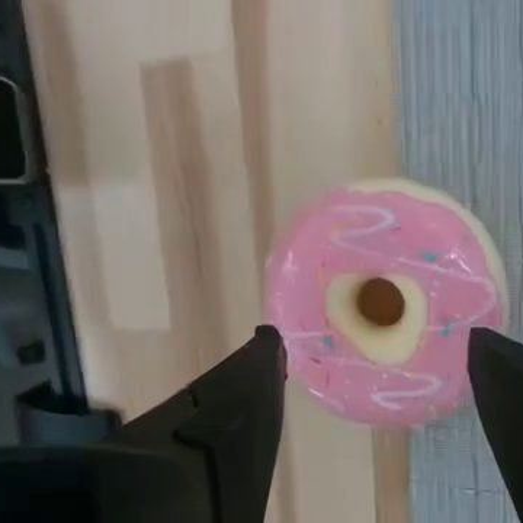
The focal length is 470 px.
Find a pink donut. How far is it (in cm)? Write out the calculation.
Pixel: (387, 233)
Edges: (327, 406), (438, 192)
Span in pixels = sqrt((438 - 327)^2 + (406 - 192)^2) = 241 px
Real span: about 7.8 cm
Depth = focal length * real span / span in pixels = 470 * 7.8 / 241 = 15.2 cm
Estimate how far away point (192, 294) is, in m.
0.198
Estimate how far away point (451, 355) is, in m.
0.140
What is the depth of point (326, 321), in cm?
15.3
